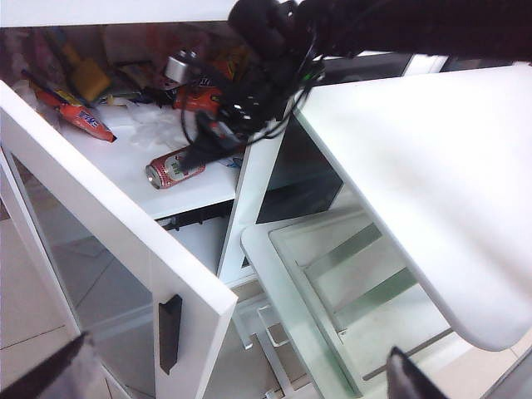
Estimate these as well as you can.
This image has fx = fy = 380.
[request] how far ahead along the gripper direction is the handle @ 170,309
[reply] Roughly 0.128 meters
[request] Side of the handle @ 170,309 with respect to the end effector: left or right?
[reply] Left
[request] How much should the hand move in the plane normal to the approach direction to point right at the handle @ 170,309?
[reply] 0.063 meters left; 0.114 meters down
